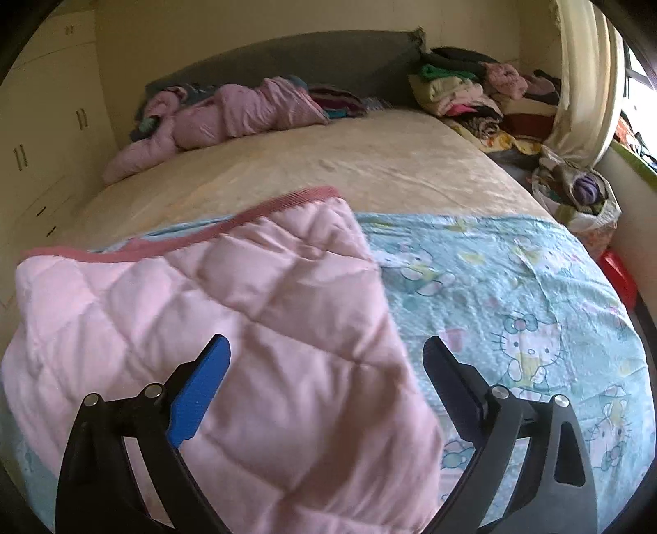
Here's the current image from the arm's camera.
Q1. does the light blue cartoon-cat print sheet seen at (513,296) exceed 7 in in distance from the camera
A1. yep

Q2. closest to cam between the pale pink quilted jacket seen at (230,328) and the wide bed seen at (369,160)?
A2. pale pink quilted jacket

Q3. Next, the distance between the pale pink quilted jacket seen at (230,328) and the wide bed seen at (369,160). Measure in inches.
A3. 23.1

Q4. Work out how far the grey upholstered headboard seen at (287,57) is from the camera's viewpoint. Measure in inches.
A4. 48.9

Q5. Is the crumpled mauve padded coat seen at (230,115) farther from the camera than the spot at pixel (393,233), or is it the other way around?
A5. crumpled mauve padded coat seen at (230,115)

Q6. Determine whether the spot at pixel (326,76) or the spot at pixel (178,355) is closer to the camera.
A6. spot at pixel (178,355)

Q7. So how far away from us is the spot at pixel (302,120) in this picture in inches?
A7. 38.2

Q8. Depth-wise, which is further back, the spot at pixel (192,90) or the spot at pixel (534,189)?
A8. spot at pixel (192,90)

